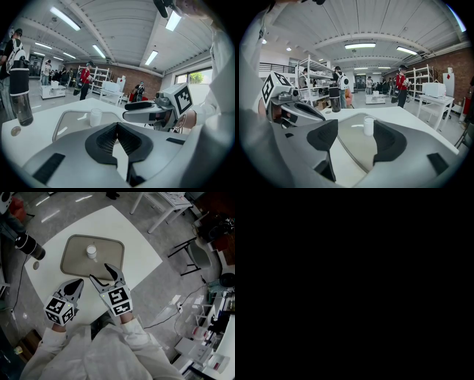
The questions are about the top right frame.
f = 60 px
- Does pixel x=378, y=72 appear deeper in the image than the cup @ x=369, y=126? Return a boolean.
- true
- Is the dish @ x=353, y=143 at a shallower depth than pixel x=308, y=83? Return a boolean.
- true
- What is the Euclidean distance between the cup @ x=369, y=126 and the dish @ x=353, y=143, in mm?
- approx. 98 millimeters
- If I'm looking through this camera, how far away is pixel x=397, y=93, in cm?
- approx. 132.2 centimeters
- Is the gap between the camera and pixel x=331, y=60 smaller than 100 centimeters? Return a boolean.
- false
